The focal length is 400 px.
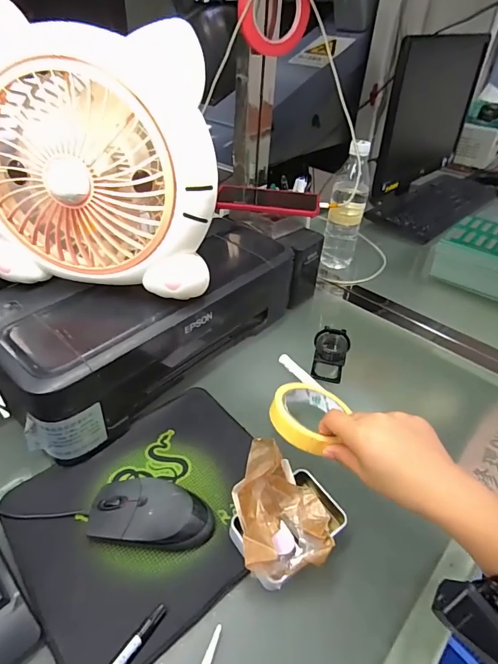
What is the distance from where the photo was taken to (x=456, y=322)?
2.561 ft

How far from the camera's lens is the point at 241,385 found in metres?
0.537

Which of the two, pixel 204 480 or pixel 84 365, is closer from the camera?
pixel 84 365

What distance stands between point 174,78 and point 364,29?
1429 millimetres

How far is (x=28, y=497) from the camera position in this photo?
1.301 ft

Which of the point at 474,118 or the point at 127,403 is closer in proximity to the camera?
the point at 127,403

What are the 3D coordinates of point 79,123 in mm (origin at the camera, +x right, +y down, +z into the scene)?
(-187, -230, 436)

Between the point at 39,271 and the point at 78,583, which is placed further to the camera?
the point at 39,271

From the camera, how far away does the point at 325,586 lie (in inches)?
14.07

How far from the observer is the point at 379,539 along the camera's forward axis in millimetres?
385

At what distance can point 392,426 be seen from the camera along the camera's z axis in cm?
35.5

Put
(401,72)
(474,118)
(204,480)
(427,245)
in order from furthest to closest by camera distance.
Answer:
1. (474,118)
2. (427,245)
3. (401,72)
4. (204,480)

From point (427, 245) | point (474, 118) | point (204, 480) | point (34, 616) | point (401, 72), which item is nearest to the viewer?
point (34, 616)

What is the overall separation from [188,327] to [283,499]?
208 mm

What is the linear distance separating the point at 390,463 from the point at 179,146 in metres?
0.330

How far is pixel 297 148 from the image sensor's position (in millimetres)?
1520

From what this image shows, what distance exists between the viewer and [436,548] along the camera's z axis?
377 millimetres

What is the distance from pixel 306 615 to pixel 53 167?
17.52 inches

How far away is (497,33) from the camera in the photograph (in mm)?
1313

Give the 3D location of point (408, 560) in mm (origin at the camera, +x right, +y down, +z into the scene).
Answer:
(144, 206, 373)

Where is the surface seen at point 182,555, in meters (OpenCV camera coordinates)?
(-0.061, 0.202, 0.366)

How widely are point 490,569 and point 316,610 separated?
139 millimetres

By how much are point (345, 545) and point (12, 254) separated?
456mm
